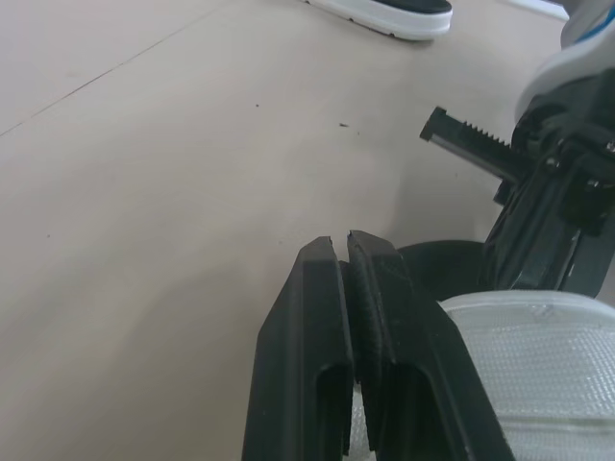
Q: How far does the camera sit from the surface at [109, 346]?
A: 12.4 cm
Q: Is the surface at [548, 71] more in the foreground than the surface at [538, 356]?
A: No
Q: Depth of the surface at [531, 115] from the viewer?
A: 13.7 cm
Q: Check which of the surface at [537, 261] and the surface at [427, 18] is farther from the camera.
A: The surface at [427, 18]
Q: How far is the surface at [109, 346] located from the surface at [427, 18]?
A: 34.2 cm
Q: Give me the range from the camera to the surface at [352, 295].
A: 7.2 cm
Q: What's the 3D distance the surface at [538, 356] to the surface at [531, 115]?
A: 9.6 cm
